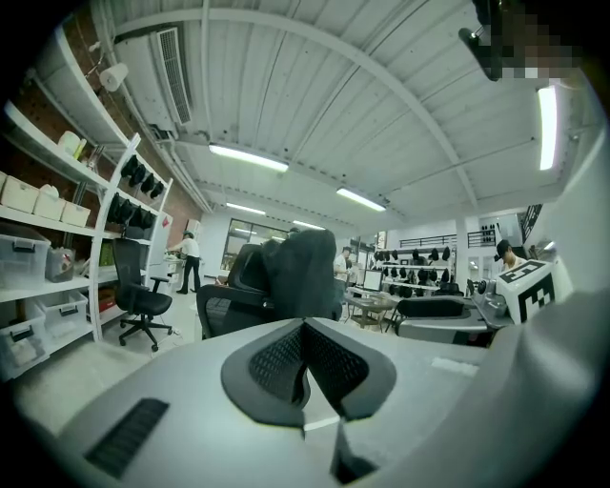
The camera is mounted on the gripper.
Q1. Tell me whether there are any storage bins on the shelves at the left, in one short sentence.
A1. Yes, there are storage bins on the shelves at the left.

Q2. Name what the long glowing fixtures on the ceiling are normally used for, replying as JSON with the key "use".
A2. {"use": "lighting a room"}

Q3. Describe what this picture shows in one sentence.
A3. A fisheye view from a gripper shows a workshop-like room with office chairs, white shelves holding bins and dark items, desks, and a few people in the background.

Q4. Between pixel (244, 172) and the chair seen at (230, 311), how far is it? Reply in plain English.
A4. About 3.47 metres, straight-line.

